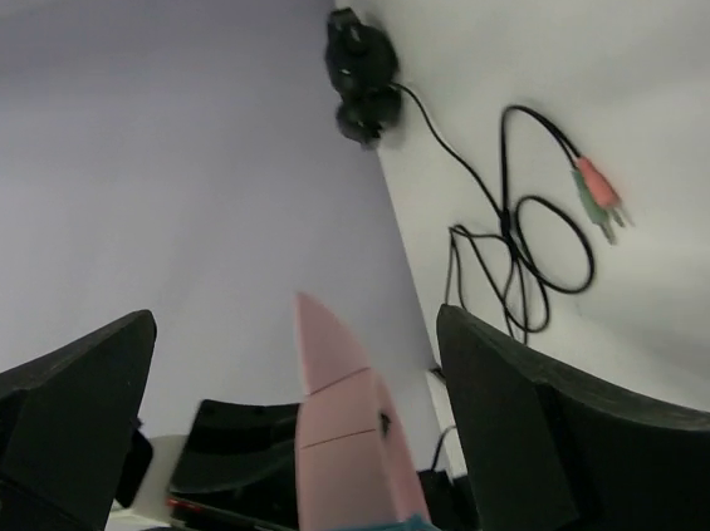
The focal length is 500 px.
| the sharply focused headphones lateral side relative to the gripper | right |
| the sharply focused headphones offset from the fingertips along pointing direction (cm) | 40.7 |
